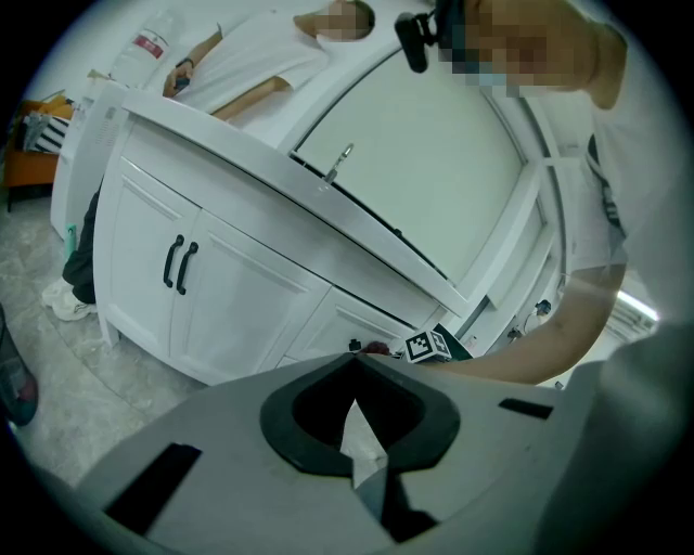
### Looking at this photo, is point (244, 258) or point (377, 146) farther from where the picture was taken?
Point (377, 146) is more distant.

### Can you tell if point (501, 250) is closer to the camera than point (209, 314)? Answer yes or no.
no

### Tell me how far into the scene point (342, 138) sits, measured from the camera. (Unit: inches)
Looks like 28 inches.

